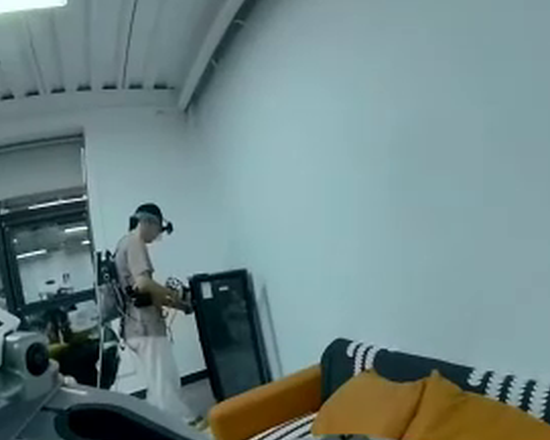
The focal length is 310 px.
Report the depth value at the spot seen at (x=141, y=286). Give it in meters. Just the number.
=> 1.63
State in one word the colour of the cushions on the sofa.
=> orange
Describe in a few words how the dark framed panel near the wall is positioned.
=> upright, leaning slightly
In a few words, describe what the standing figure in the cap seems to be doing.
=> handling a device with cables
